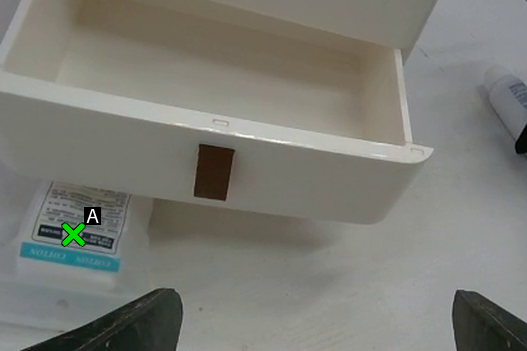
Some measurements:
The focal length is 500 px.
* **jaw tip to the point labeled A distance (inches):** 9.9
